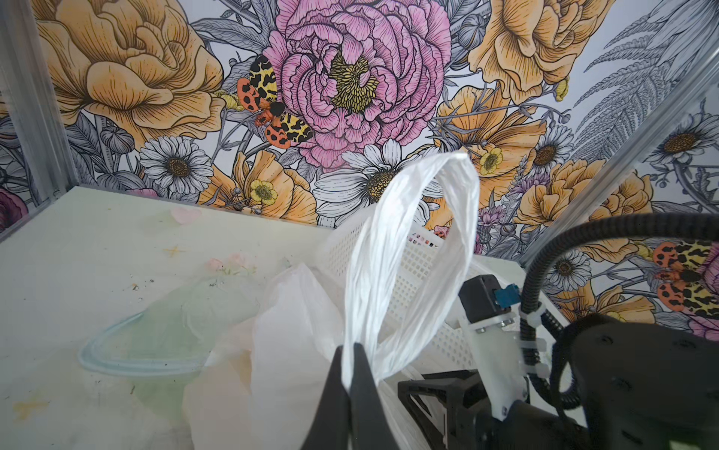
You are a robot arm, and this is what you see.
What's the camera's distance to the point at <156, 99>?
Estimated at 442 millimeters.
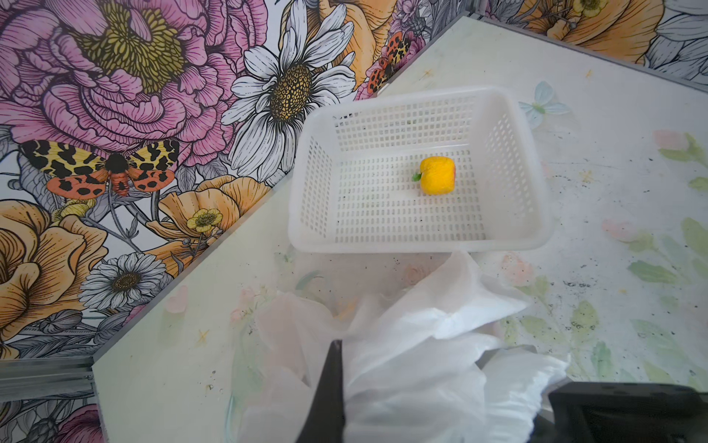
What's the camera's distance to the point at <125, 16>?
Estimated at 277 millimeters.
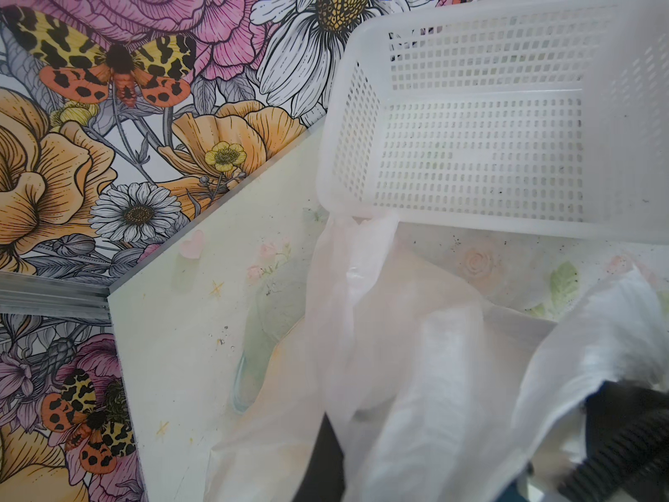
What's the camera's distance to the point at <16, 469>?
Estimated at 364 millimeters.
